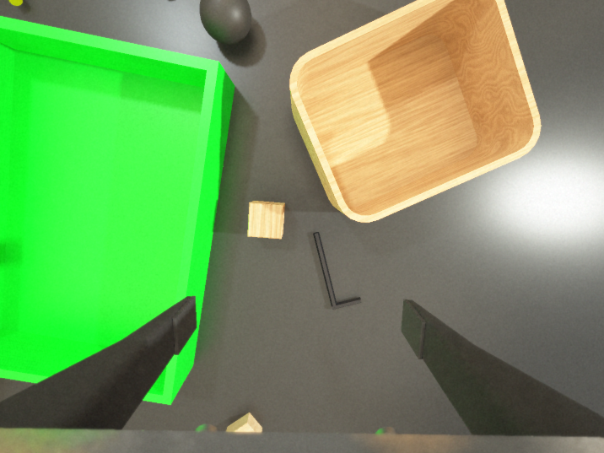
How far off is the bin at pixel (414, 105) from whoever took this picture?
28 cm
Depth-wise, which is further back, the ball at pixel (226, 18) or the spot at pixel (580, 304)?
the spot at pixel (580, 304)
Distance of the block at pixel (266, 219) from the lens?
27 cm
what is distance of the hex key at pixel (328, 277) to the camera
31 cm
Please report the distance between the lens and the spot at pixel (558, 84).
29 cm
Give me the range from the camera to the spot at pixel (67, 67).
28 cm
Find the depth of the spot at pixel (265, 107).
29 cm
